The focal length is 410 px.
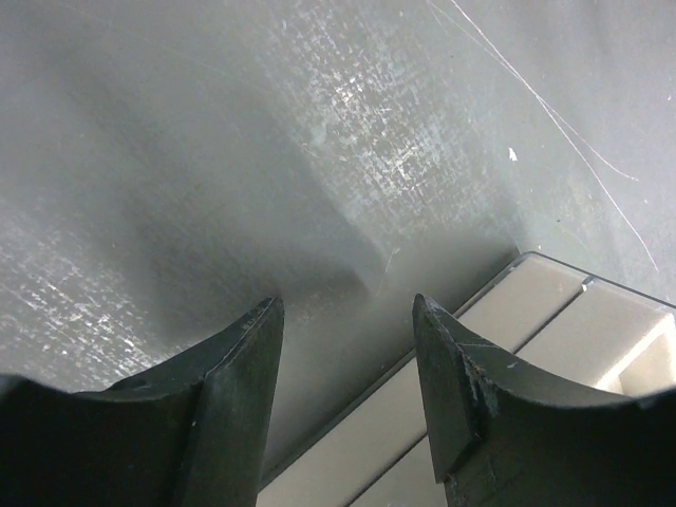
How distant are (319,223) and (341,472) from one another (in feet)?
0.295

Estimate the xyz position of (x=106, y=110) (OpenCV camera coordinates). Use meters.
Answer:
(-0.064, -0.039, 0.111)

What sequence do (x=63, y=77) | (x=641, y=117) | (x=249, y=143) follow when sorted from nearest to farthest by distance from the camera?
1. (x=63, y=77)
2. (x=249, y=143)
3. (x=641, y=117)

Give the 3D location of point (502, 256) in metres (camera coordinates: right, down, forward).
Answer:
(0.073, 0.001, 0.190)

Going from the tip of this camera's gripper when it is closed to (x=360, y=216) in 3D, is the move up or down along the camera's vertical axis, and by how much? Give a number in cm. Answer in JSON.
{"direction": "up", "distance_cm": 3.3}

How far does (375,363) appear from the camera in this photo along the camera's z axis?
0.180m

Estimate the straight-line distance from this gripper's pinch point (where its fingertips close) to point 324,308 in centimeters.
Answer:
1.4

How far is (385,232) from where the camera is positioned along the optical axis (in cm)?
16.0

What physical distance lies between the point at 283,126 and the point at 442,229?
0.078 meters

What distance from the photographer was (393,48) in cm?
13.8

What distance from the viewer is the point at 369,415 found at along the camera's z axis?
163mm

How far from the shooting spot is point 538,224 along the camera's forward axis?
0.193 m

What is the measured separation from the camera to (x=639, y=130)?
20.1 centimetres

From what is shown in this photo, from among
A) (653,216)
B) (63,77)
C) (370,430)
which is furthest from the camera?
(653,216)

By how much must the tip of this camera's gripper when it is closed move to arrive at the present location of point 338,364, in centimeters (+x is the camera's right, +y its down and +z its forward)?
(-0.3, 2.7, 2.3)

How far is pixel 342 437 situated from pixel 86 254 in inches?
4.38

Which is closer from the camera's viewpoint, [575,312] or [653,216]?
[575,312]

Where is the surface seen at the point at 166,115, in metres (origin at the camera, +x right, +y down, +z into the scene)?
(-0.051, -0.040, 0.117)

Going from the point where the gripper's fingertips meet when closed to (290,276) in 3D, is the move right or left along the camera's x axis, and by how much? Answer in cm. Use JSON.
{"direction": "left", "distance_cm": 2.0}

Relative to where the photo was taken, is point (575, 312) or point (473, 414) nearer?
point (473, 414)

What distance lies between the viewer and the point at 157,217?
0.125 m

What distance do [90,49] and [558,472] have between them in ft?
0.440

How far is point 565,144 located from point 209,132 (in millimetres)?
153

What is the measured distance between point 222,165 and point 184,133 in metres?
0.014

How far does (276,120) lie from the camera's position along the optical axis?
0.427ft

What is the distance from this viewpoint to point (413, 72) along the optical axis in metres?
0.143

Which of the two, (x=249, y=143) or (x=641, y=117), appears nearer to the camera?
(x=249, y=143)
